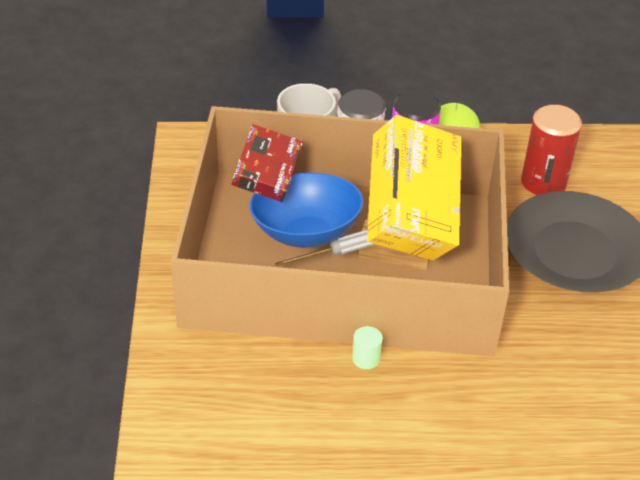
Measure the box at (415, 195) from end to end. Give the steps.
Actual span ≈ 16.4 cm
Endpoints: (412, 254), (419, 123)
Span in pixels = √((419 - 412)² + (254 - 123)²) = 131 px
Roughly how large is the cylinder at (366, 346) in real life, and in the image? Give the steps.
Actual span ≈ 5.0 cm
Endpoints: (365, 368), (368, 327)
Span in pixels = √((368 - 365)² + (368 - 327)²) = 41 px
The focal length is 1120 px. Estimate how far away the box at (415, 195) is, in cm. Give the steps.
Distance from the camera = focal length × actual span / span in pixels = 1120 × 16.4 / 131 = 140.2 cm
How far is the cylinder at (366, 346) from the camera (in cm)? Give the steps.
Distance from the camera = focal length × actual span / span in pixels = 1120 × 5.0 / 41 = 136.6 cm
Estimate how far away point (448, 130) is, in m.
1.528
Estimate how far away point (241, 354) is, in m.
1.389
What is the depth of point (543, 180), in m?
1.584
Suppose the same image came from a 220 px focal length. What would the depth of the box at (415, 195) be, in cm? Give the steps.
Distance from the camera = focal length × actual span / span in pixels = 220 × 16.4 / 131 = 27.5 cm
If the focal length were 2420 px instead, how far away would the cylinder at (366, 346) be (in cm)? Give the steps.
Distance from the camera = focal length × actual span / span in pixels = 2420 × 5.0 / 41 = 295.1 cm
